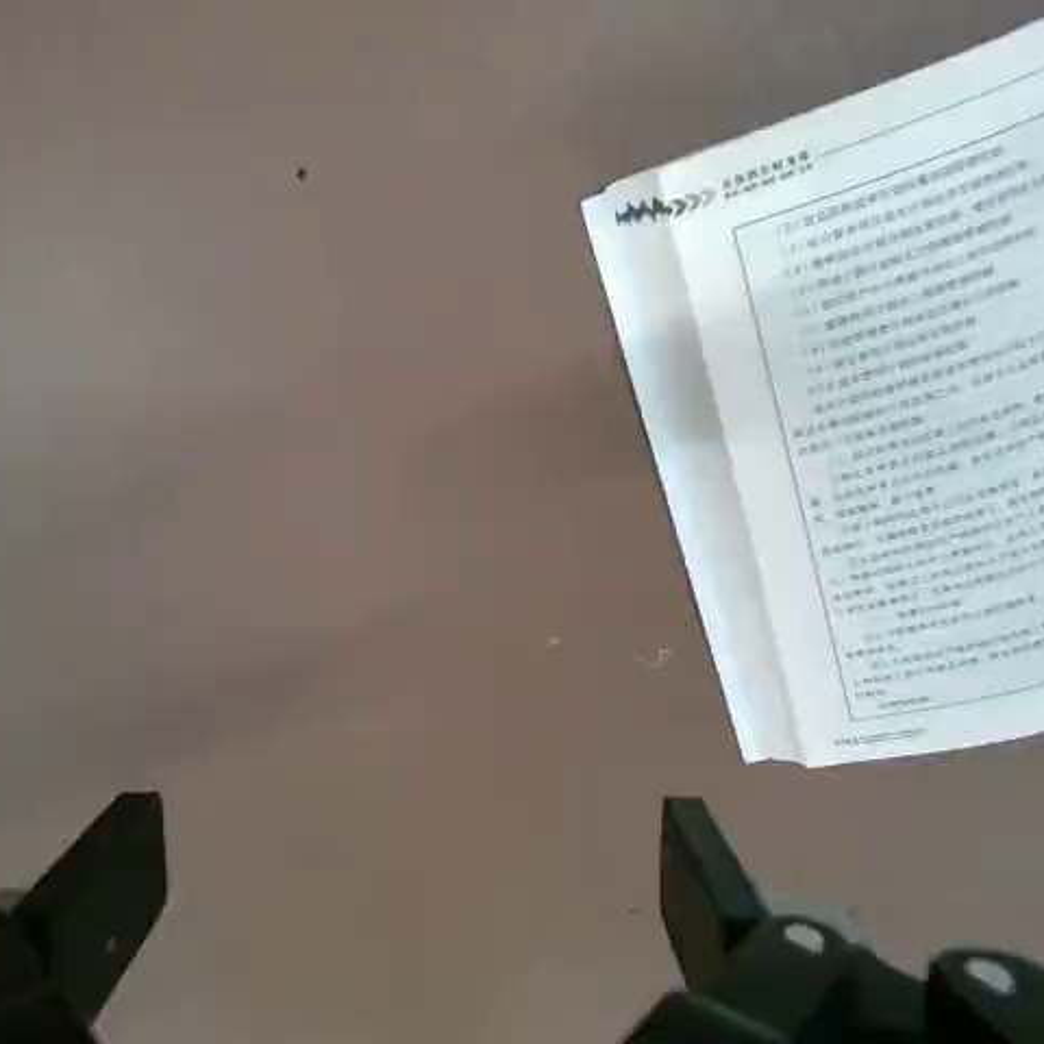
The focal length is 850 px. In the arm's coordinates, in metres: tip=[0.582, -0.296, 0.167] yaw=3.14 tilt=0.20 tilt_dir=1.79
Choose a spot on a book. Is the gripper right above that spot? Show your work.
Book: pixel (881, 299)
Spot straight below the gripper: (426, 522)
Error right in the picture ≈ 0.144 m
Error up in the picture ≈ 0.082 m
Picture right, in the arm's axes = (cos(yaw), sin(yaw)) = (cos(3.14), sin(3.14)) = (-1.000, 0.002)
Picture up, in the arm's axes = (-sin(yaw), cos(yaw)) = (-0.002, -1.000)
Move = error right * picture right + error up * picture up = 0.144 * (-1.000, 0.002) + 0.082 * (-0.002, -1.000) = (-0.144, -0.082) m
Target = tip + move = (0.582, -0.296) + (-0.144, -0.082) = (0.438, -0.378) m
Length of the move = sqrt((-0.144)^2 + (-0.082)^2) = 0.166 m
Lined up (within 0.02 m)? 0.166 >= 0.02, so no
